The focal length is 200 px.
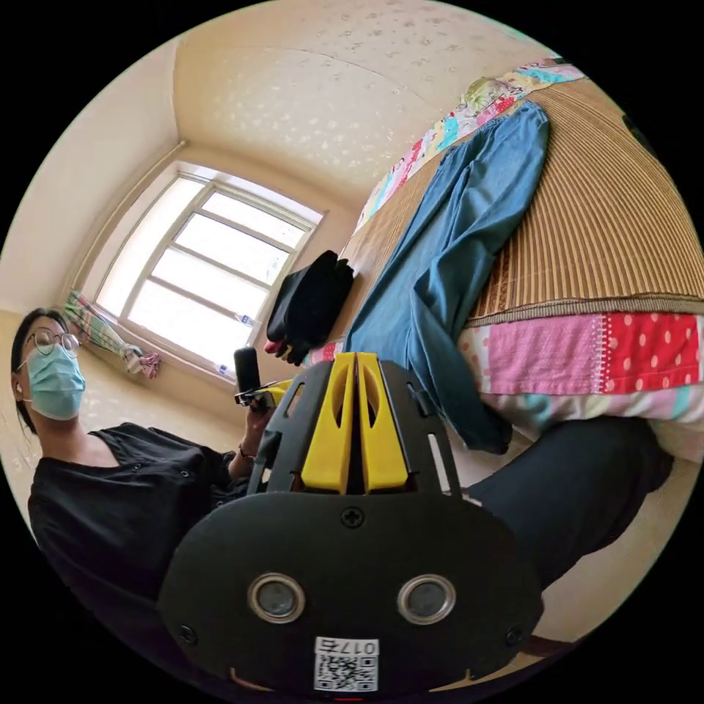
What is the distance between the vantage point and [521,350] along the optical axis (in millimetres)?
170

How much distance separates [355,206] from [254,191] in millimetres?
1299

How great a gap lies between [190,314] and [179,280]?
0.44m

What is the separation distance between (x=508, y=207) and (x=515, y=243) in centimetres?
8.7

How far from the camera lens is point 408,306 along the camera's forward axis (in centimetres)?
37.3

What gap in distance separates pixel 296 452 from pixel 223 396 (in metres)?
2.20

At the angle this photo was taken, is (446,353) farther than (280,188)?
No

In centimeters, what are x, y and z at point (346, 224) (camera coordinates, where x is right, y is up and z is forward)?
(-7.8, 159.0, 211.4)

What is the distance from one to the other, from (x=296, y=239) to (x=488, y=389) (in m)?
2.62

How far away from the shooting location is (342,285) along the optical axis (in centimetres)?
85.2

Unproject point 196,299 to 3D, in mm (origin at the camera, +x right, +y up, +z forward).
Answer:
(-1671, 646, 1767)

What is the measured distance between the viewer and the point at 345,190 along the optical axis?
190.7 cm

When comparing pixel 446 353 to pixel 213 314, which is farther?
pixel 213 314

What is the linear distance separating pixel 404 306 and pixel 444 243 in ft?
0.48

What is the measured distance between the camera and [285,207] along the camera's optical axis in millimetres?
2038

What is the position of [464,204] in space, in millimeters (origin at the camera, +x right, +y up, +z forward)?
(229, 318, 313)

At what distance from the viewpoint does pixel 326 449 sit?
67 millimetres

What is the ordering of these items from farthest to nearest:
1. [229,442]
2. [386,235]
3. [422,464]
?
1. [229,442]
2. [386,235]
3. [422,464]

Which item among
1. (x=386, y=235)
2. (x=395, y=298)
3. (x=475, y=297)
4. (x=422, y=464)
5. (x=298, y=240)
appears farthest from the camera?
(x=298, y=240)

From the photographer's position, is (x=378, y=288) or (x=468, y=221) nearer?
(x=468, y=221)

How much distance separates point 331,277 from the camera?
0.83 meters

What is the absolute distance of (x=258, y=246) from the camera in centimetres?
201.3

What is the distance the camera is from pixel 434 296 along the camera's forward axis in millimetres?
287
